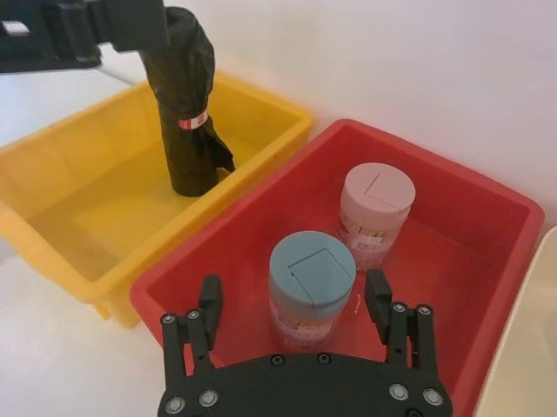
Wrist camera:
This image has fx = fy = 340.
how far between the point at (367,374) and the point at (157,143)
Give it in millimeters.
My estimate is 346 mm.
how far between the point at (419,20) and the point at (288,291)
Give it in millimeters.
My estimate is 219 mm.
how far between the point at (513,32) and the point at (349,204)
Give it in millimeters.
My estimate is 155 mm.
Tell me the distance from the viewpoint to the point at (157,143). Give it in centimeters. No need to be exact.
Approximately 38 cm.
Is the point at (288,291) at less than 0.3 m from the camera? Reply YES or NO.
YES.
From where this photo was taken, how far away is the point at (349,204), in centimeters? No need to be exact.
Roughly 24 cm.
